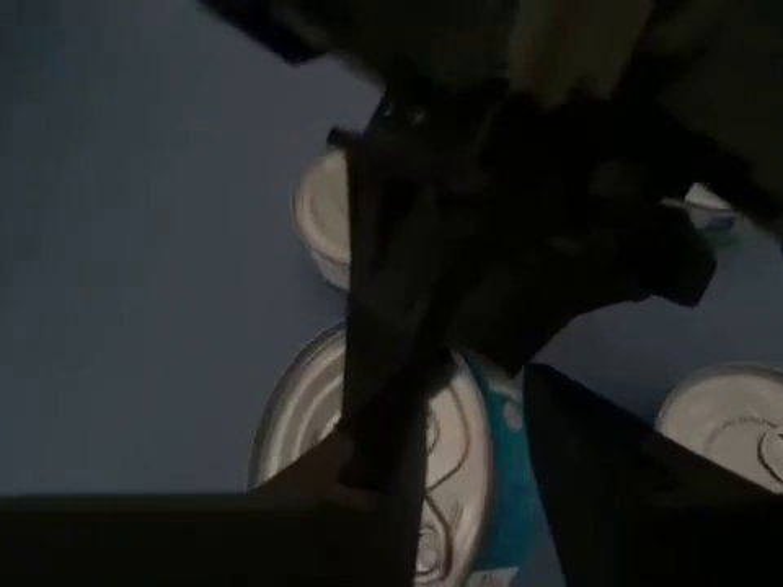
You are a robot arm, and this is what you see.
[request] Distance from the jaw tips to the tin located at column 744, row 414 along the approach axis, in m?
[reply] Approx. 0.078 metres.
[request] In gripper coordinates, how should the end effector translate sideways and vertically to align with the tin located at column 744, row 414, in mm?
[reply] 109 millimetres to the right and 56 millimetres down.
